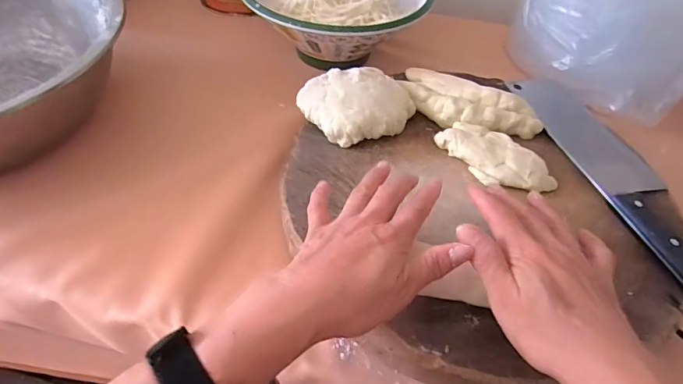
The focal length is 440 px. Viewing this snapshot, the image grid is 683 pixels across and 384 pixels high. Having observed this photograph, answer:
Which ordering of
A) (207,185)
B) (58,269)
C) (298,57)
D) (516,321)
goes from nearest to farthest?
1. (516,321)
2. (58,269)
3. (207,185)
4. (298,57)

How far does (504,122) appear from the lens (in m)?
0.447

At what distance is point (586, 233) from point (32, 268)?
0.442m

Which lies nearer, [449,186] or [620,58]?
[449,186]

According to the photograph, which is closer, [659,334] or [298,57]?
[659,334]

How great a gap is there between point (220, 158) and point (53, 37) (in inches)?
12.37

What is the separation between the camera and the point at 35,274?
0.364 meters

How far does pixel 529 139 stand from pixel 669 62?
0.714 ft

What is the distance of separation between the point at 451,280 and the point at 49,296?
0.321m

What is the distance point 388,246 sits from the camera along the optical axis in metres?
0.278

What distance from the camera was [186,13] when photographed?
25.69 inches

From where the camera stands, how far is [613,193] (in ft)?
1.296

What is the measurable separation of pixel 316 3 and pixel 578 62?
1.050 feet

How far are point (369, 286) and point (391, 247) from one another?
3.2cm

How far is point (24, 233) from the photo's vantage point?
386mm

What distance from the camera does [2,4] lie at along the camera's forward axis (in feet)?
1.802

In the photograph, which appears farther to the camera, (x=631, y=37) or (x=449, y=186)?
(x=631, y=37)

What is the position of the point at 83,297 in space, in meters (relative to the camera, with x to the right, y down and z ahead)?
(-0.211, 0.086, 0.359)

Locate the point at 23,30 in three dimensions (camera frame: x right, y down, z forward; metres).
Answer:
(-0.410, -0.208, 0.566)

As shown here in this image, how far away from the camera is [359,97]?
431mm

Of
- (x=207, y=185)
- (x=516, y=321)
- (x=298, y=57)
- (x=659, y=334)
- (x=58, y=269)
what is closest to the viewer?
(x=516, y=321)

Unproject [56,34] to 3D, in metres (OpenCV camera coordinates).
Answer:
(-0.368, -0.203, 0.567)

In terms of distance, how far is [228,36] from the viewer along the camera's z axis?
2.058 ft
